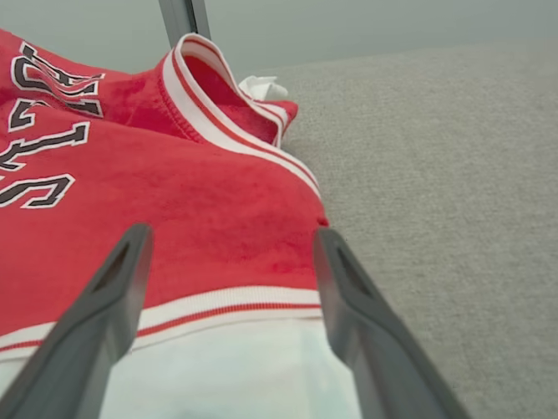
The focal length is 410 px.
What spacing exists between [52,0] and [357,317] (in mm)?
677

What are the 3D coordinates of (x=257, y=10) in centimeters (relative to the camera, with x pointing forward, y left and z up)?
(59.0, 3.1, 28.7)

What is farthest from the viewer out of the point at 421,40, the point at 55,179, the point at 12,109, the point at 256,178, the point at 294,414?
the point at 421,40

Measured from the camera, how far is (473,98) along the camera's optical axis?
28.1 cm

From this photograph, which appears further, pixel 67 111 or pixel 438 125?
pixel 438 125

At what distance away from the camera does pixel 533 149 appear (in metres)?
0.235

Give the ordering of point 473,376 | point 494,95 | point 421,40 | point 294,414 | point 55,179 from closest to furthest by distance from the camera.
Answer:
point 294,414 → point 473,376 → point 55,179 → point 494,95 → point 421,40

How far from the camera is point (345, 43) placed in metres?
0.629

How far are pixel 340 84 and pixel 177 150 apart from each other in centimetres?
16.9

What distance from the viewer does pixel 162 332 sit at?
141 millimetres

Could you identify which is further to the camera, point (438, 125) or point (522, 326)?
point (438, 125)

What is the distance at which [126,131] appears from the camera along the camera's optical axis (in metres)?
0.209

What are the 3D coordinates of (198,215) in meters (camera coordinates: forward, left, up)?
(0.171, 0.034, -0.002)

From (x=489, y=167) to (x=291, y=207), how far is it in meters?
0.122

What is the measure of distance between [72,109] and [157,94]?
60 millimetres

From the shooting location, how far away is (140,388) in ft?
0.405

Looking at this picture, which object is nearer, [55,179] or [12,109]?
[55,179]

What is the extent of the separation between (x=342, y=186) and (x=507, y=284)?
3.40 inches

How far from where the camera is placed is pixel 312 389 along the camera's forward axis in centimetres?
12.0

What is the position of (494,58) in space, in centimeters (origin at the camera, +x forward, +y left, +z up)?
(33.1, -16.5, 11.7)

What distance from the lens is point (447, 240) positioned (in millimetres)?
190

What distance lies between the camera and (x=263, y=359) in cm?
12.9

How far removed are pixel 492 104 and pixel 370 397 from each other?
10.03 inches
